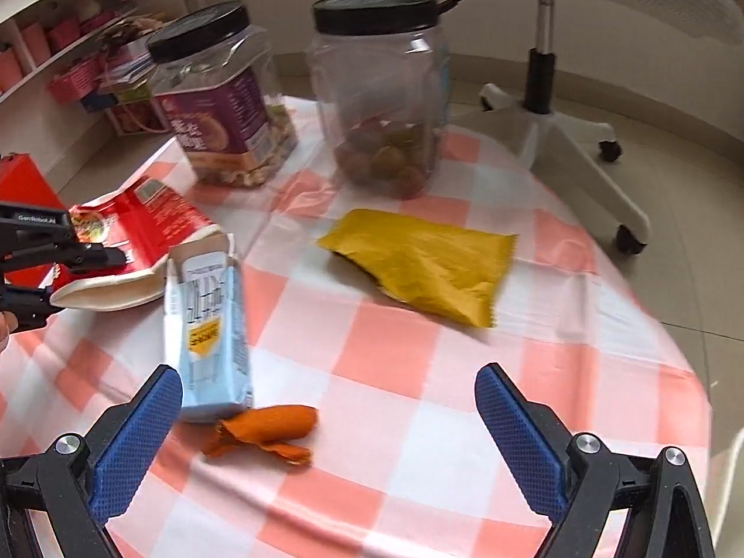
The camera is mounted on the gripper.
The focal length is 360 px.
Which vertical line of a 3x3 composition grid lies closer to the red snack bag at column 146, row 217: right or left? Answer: left
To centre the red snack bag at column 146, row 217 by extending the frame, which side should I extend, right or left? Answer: left
